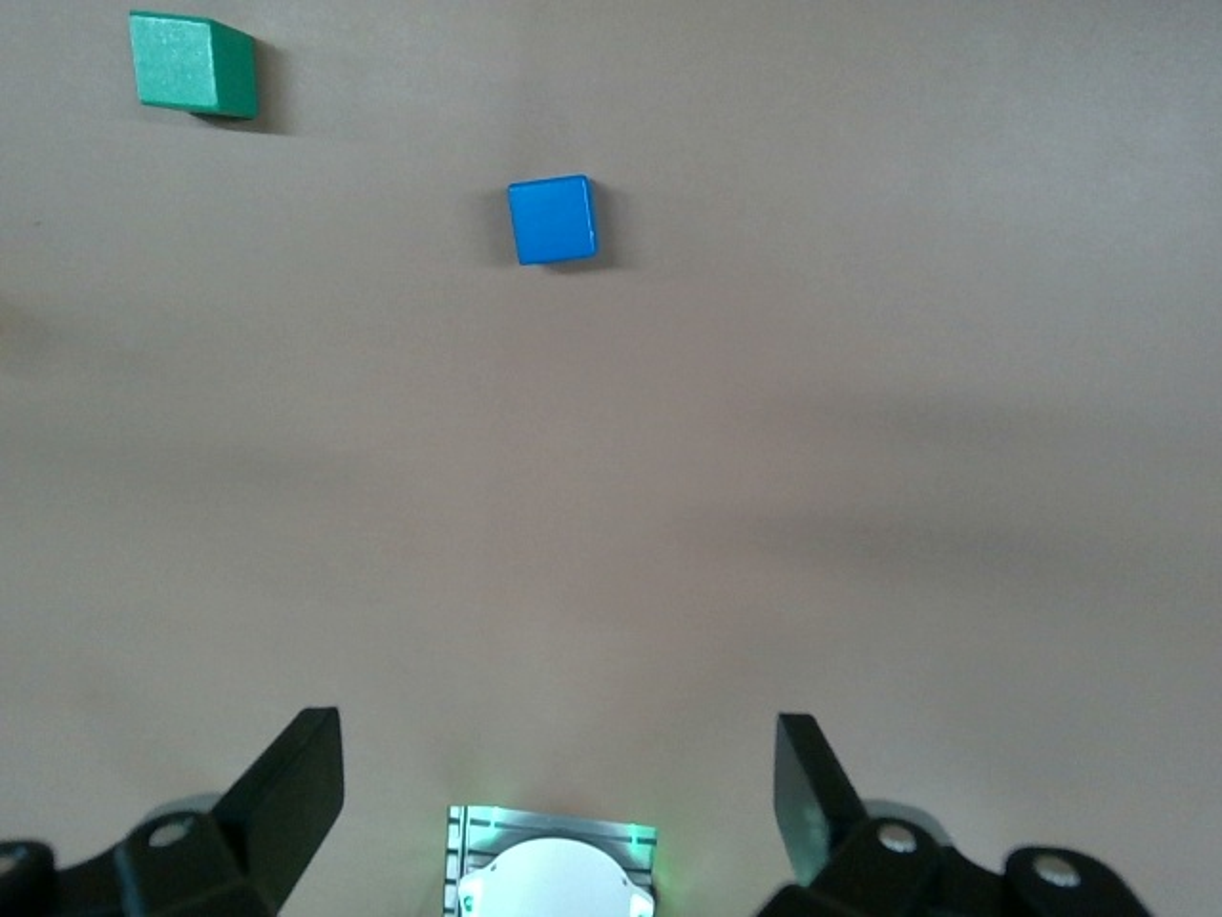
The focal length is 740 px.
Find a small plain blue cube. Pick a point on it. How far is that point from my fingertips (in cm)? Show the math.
Where the fingertips would meet: pixel (567, 730), depth ≈ 16.4 cm
Small plain blue cube: pixel (548, 209), depth ≈ 46.0 cm
Forward = object depth - fingertip depth = 46.0 - 16.4 = 29.6 cm
Right of the fingertips ≈ -3.1 cm
Down from the fingertips ≈ -21.7 cm
Distance = √(forward² + right² + down²) = √(29.6² + (-3.1)² + (-21.7)²) = 36.8 cm
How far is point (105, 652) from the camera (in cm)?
62.2
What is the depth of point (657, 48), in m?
0.470
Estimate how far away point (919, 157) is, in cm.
48.8
